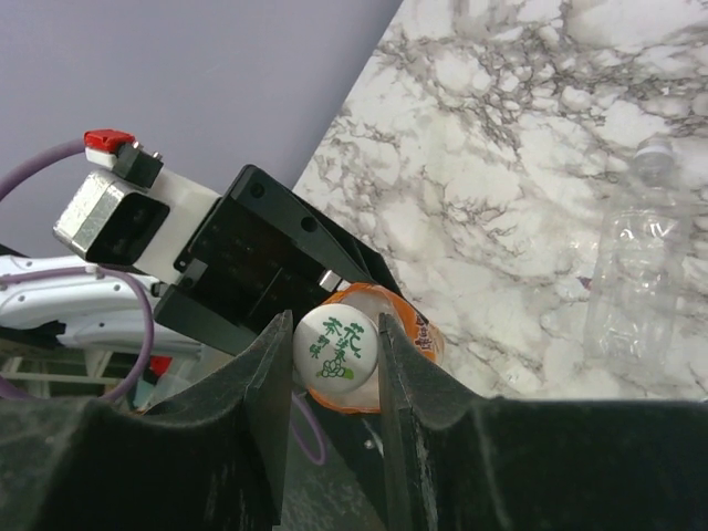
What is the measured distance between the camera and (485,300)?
49.1 cm

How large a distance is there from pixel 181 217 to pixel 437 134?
441 millimetres

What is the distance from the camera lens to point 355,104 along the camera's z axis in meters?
0.74

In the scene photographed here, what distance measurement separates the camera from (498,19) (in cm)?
56.9

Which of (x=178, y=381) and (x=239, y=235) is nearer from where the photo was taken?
(x=239, y=235)

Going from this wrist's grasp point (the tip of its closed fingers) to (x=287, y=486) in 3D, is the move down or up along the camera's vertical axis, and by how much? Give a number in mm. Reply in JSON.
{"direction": "down", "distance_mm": 32}

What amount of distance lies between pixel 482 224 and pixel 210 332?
14.66 inches

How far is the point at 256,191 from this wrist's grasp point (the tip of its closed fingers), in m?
0.11

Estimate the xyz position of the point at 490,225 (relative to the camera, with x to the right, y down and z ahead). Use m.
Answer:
(0.156, -0.051, 0.508)

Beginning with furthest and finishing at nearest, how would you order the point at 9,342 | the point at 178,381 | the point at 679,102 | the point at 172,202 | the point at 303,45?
the point at 178,381
the point at 303,45
the point at 9,342
the point at 679,102
the point at 172,202

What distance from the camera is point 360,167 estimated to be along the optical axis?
0.69 m

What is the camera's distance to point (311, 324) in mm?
138

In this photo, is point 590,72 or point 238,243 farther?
point 590,72

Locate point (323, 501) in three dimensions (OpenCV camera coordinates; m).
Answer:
(-0.046, 0.314, 0.580)

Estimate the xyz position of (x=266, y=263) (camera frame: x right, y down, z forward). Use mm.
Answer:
(-54, -3, 256)

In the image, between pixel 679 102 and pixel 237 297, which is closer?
pixel 237 297

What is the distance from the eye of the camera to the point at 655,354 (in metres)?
0.37

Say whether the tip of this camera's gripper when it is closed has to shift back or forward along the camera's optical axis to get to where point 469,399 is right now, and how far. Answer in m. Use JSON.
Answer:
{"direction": "back", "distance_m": 0.074}

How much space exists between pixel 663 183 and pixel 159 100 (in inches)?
25.66

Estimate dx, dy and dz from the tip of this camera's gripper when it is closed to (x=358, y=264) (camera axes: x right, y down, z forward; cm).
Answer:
(0.7, -2.2, 9.5)

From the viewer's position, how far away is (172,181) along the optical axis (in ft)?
0.77

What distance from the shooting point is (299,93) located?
747mm

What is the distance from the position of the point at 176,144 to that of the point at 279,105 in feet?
0.60

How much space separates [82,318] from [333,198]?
1.310 ft

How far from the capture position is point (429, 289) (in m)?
0.55

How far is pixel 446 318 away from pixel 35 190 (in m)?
0.60

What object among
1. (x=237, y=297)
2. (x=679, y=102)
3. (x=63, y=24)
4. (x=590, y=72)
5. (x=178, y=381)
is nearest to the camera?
(x=237, y=297)
